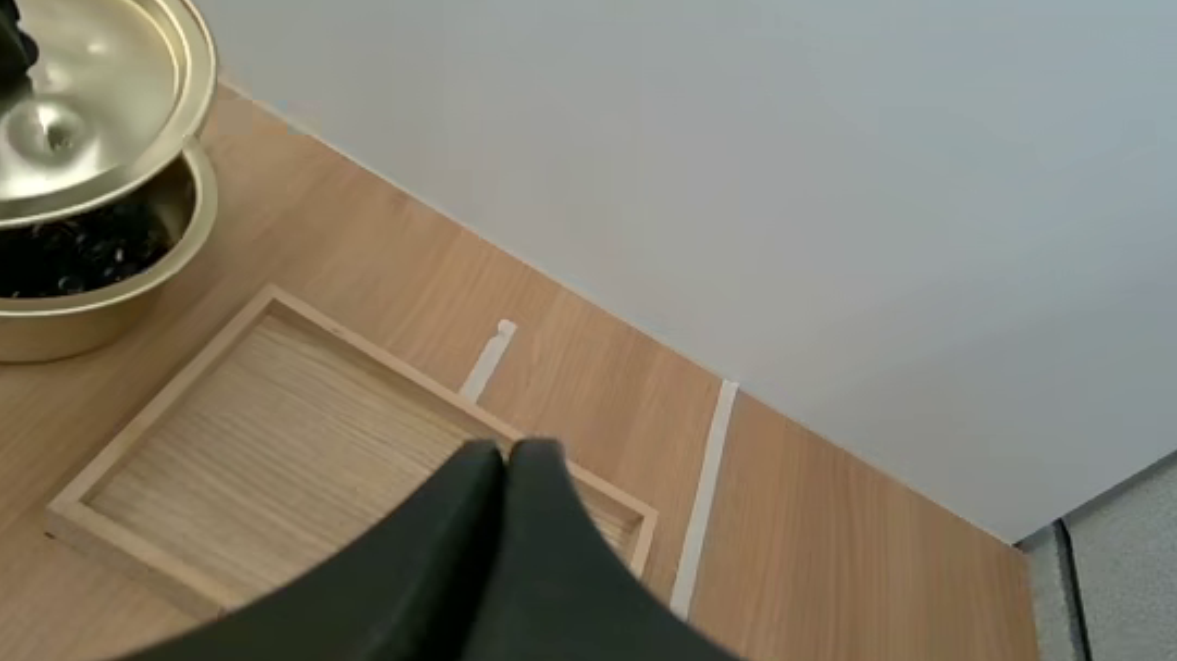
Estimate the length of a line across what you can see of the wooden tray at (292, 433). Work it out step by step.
Real size ≈ 15.9 cm
Edges: (161, 592), (393, 360)
Apparent size = √((393 − 161)² + (592 − 360)²) = 328 px
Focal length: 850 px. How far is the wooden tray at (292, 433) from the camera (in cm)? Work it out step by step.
Depth = focal length × real size / apparent size = 850 × 15.9 / 328 = 41.2 cm
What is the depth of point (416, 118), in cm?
56.4
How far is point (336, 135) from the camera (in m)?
0.59
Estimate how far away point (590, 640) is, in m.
0.06
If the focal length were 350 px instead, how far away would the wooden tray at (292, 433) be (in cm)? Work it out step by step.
Depth = focal length × real size / apparent size = 350 × 15.9 / 328 = 17.0 cm
